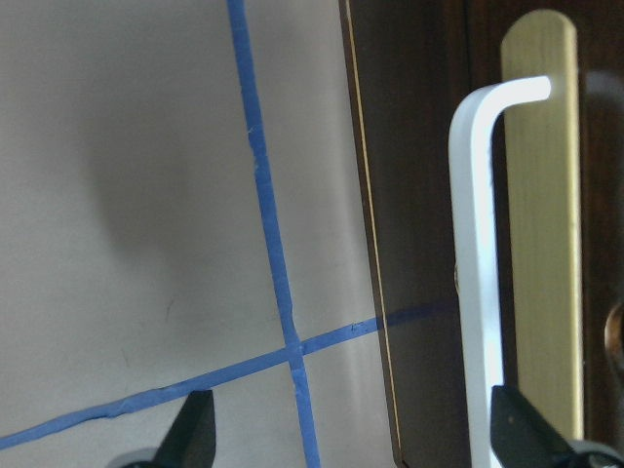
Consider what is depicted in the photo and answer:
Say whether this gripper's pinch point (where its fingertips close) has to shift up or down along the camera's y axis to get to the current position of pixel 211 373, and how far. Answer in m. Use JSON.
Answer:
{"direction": "down", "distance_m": 0.030}

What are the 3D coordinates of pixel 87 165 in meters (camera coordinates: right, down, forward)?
(-0.123, -0.038, 0.244)

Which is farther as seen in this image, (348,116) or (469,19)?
(348,116)

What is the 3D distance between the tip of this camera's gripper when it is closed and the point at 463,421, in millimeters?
109

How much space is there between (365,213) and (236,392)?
14.5 cm

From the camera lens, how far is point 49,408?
0.26 metres

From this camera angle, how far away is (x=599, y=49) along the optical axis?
0.13 metres

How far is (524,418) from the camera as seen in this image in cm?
12.2

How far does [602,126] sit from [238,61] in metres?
0.20

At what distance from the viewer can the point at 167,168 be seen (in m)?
0.26

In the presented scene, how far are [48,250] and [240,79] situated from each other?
143mm

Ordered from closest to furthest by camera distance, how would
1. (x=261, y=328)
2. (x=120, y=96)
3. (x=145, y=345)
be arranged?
(x=120, y=96), (x=145, y=345), (x=261, y=328)

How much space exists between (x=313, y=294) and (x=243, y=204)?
0.253 feet

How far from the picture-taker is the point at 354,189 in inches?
11.88

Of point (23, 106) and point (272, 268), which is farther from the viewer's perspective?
point (272, 268)

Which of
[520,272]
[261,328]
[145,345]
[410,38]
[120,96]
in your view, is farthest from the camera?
[261,328]

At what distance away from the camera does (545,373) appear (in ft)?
0.55

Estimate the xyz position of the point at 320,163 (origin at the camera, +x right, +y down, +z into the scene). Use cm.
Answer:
(0.4, -4.7, 29.1)

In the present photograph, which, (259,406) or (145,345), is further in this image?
(259,406)

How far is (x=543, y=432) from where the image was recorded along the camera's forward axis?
0.376 ft

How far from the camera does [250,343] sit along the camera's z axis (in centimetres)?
29.1

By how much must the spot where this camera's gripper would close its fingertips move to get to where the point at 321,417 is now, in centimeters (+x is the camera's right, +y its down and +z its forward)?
(-0.8, 7.0, 15.7)

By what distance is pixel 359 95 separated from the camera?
10.90 inches

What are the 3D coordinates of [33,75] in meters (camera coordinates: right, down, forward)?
(-0.143, -0.082, 0.229)

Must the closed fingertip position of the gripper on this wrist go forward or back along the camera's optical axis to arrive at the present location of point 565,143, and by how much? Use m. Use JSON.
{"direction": "back", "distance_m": 0.018}

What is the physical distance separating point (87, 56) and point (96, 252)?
105 millimetres

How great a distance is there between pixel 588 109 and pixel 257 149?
0.18m
